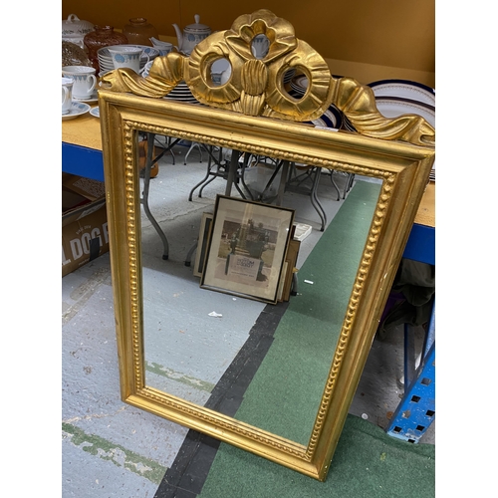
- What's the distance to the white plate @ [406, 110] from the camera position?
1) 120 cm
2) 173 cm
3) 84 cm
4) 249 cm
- 1) 120 cm
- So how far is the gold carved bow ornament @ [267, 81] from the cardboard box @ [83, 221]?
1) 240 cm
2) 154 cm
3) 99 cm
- 3) 99 cm
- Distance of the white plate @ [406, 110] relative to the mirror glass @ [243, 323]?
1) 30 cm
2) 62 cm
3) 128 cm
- 2) 62 cm
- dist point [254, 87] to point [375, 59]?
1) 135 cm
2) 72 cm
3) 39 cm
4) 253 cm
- 2) 72 cm
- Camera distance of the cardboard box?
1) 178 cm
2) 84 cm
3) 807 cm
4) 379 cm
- 1) 178 cm
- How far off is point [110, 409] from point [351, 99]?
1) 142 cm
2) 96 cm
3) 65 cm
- 2) 96 cm
